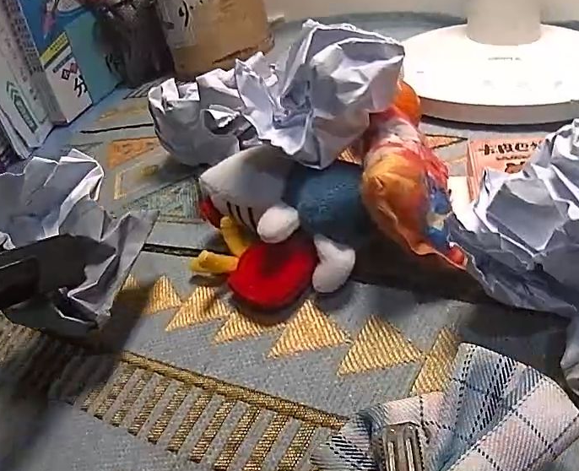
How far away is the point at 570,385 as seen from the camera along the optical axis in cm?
12.7

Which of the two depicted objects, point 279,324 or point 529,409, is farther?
point 279,324

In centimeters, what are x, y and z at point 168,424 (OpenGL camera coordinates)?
(-4.5, -6.3, -17.3)

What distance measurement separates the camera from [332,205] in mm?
184

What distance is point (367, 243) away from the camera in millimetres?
212

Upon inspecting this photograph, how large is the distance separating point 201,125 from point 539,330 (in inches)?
7.89

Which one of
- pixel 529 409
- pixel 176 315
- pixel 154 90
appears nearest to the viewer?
pixel 529 409

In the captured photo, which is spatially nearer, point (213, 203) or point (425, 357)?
point (425, 357)

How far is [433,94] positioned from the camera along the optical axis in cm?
27.4

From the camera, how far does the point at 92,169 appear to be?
20.6 centimetres

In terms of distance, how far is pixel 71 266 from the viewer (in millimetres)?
185

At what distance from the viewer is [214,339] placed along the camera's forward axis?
0.649 ft

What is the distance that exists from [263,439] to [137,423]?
0.178 ft

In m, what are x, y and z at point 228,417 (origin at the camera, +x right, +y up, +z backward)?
(-0.022, -0.059, -0.167)

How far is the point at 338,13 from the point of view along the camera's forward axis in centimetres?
46.4

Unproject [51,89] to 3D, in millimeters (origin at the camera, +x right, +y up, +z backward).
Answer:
(-256, 165, -498)

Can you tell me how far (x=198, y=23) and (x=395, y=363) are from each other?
37.8 centimetres

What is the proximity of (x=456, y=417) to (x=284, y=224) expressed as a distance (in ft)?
0.32

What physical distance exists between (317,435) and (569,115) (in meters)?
0.21

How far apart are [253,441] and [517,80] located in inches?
9.27

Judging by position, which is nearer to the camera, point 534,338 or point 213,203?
point 534,338

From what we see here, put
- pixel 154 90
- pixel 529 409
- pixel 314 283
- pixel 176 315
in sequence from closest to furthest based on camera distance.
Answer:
1. pixel 529 409
2. pixel 314 283
3. pixel 176 315
4. pixel 154 90

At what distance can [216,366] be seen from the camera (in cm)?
18.7
